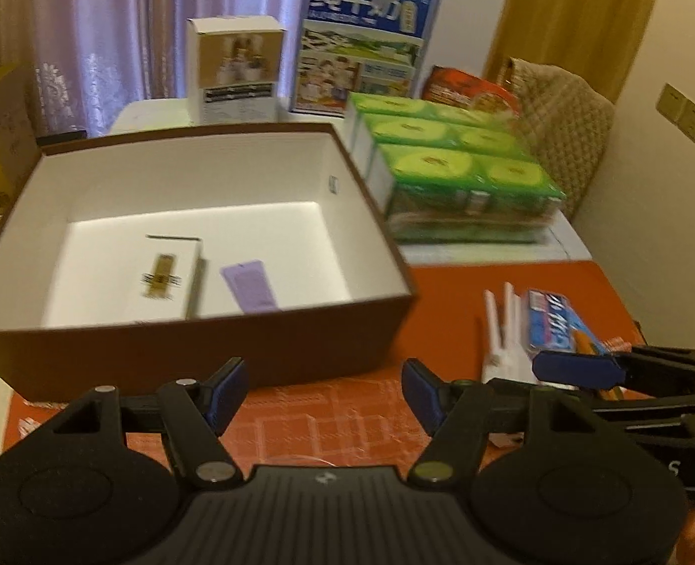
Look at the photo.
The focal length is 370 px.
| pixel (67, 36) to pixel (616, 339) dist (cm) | 191.6 |
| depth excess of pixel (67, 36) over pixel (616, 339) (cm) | 49.9 |
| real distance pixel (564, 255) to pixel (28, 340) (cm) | 65.6 |
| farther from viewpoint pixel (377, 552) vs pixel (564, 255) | pixel (564, 255) |
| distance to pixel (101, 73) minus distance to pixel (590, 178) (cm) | 16.1 |
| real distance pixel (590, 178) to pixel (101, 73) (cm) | 188.7 |
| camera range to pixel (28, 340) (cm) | 17.5 |
